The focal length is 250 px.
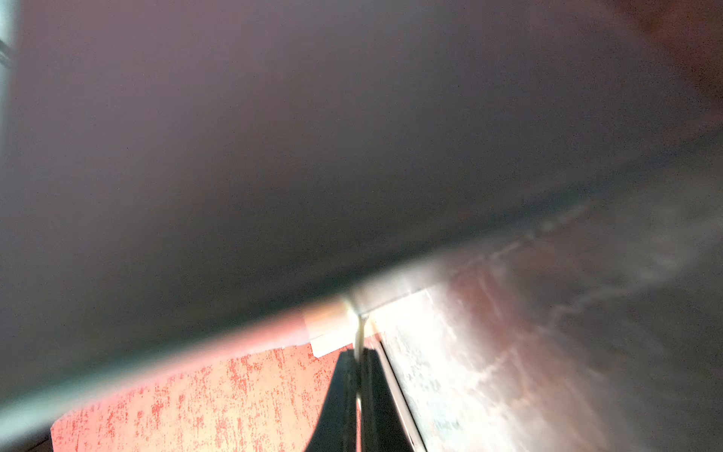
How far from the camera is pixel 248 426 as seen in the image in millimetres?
582

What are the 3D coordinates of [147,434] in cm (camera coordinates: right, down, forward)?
(-46.9, 44.7, 56.6)

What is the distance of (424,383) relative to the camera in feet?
0.503

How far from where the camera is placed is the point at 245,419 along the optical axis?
23.17 inches

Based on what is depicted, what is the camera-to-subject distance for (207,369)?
2.052 feet

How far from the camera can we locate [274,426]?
585mm

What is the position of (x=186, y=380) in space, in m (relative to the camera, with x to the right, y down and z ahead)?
(-0.412, 0.361, 0.613)

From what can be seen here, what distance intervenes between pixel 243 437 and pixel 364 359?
688 mm

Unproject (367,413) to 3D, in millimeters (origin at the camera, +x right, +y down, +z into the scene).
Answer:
(3, 48, 68)

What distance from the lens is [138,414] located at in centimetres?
58.0

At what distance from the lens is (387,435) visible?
0.193ft

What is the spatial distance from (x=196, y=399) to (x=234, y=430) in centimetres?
11.5

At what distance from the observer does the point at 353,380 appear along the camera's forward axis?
0.079 metres

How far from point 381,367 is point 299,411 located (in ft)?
2.149

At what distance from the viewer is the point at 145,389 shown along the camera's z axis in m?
0.601
